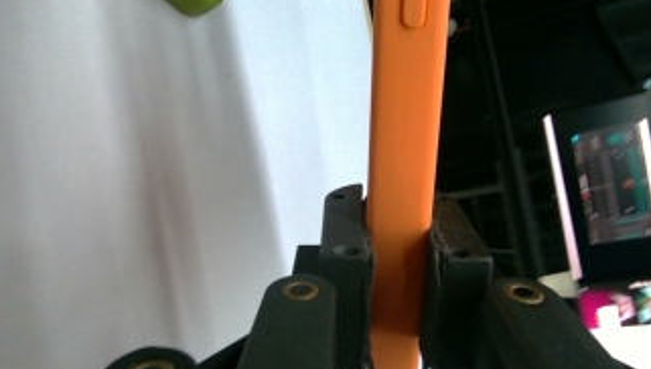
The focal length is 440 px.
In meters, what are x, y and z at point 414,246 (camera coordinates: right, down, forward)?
(0.017, 0.012, 0.082)

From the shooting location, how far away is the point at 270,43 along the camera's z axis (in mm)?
256

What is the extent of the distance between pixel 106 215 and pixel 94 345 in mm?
38

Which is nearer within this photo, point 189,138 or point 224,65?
point 189,138

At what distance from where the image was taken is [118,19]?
15.8cm

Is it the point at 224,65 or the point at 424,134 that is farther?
the point at 224,65

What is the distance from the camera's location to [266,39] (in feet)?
0.831

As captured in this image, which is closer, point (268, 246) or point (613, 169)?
point (268, 246)

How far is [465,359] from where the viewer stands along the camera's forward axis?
7.7 cm

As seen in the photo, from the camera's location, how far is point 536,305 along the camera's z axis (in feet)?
0.212

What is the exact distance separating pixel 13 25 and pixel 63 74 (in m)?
0.017

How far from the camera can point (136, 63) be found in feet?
0.531

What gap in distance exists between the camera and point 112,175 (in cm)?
14.4

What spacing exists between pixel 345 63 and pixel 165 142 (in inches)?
9.05

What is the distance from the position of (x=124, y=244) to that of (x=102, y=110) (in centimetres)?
4.4

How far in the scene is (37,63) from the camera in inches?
5.05

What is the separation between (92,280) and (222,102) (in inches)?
3.95

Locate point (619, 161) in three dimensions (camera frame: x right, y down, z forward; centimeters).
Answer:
(74.1, -5.9, 107.6)

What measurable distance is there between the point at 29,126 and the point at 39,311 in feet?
0.163

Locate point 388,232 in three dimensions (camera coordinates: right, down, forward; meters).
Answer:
(0.012, 0.009, 0.082)

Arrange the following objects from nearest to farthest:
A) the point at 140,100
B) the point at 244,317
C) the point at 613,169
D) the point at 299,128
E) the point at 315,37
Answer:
the point at 140,100
the point at 244,317
the point at 299,128
the point at 315,37
the point at 613,169

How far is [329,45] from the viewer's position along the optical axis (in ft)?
1.112

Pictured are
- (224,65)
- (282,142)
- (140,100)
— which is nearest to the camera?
(140,100)
